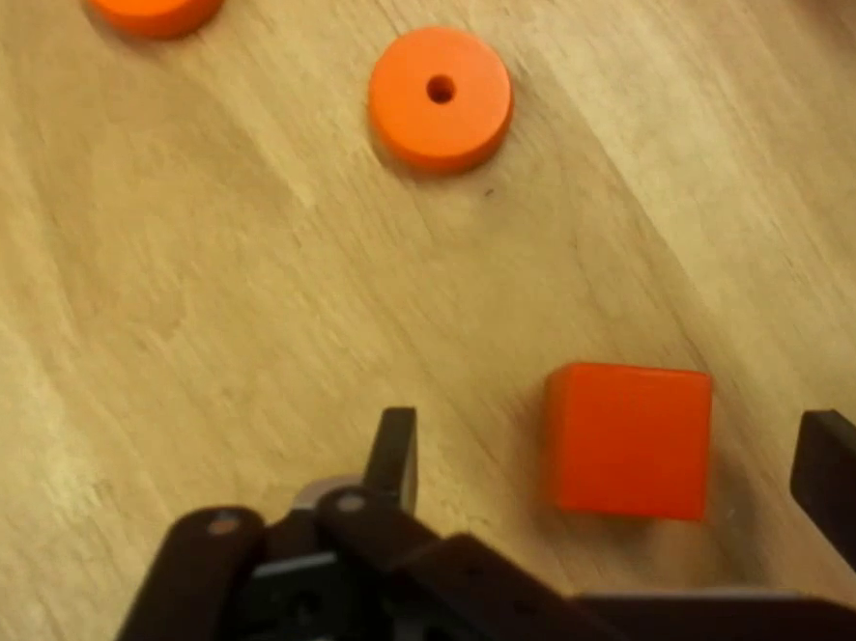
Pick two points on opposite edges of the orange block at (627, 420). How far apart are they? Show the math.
Physical size ≈ 3.1 cm
Edge pixels: (621, 514), (631, 367)
Size in the image = √((631 − 621)² + (514 − 367)²) = 147 px
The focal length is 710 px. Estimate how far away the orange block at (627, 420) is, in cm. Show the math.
Distance from the camera = focal length × physical size ÷ size in the image = 710 × 3.1 ÷ 147 = 15.0 cm
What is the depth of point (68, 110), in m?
0.185
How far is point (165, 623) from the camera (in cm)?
8.7
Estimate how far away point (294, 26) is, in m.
0.189
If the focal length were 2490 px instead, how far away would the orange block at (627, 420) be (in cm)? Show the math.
Distance from the camera = focal length × physical size ÷ size in the image = 2490 × 3.1 ÷ 147 = 52.5 cm
